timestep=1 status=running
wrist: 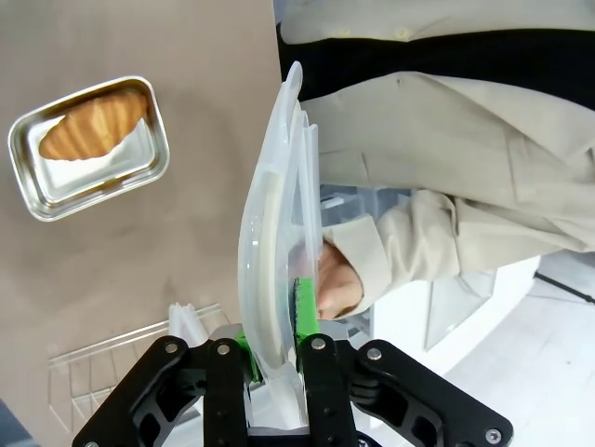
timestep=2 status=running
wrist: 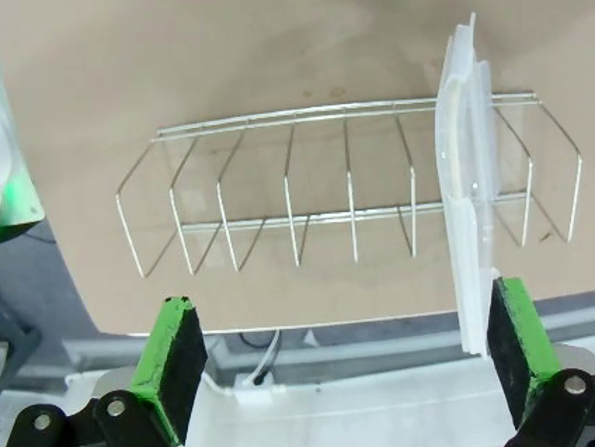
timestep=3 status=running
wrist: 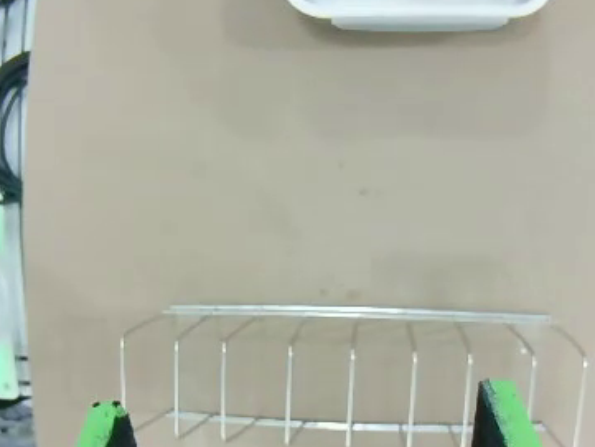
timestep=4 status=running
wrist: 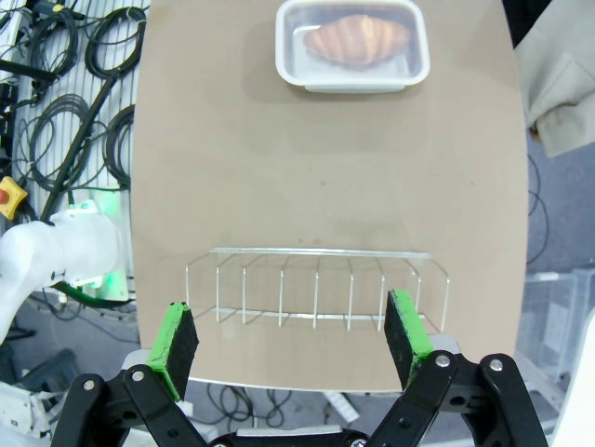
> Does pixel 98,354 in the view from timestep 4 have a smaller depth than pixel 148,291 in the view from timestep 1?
no
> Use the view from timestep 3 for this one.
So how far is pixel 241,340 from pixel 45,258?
about 7.4 inches
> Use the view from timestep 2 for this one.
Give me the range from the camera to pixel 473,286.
about 9.7 inches
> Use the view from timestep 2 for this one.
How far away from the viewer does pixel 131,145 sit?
about 16.0 inches
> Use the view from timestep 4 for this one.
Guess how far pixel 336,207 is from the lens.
about 17.6 inches
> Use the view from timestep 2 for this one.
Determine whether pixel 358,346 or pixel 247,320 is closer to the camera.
pixel 247,320
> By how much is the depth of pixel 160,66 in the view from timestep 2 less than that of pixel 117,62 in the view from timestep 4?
9.2 inches
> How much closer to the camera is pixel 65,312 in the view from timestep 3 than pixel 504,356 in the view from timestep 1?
40.9 inches
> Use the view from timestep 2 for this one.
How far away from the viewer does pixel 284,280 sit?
about 18.2 inches
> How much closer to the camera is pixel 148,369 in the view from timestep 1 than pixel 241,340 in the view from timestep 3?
14.5 inches
